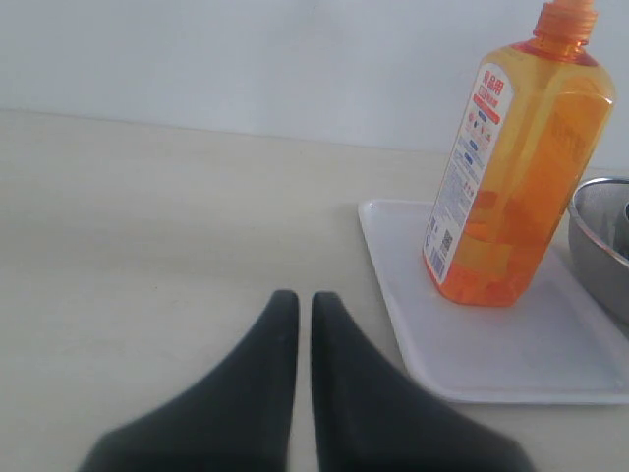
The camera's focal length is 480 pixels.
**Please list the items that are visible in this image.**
The image shows a pale table, a light-coloured tray, an orange bottle with a white label, a grey bowl-like container at the right edge, and dark gripper fingers at the bottom.

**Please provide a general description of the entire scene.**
The view looks across a pale, mostly empty tabletop towards a plain light wall. On the right, an orange bottle bearing a printed label stands on a shallow light tray, with a grey rounded container partly visible at the edge of the frame. Two dark gripper fingers extend into the view from the bottom.

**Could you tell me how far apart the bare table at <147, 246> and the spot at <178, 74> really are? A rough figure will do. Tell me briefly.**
From the bare table at <147, 246> to the spot at <178, 74> it is 28 cm.

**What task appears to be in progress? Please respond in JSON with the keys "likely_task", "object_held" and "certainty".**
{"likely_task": "possibly picking up or placing items on the tray", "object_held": null, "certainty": "low"}

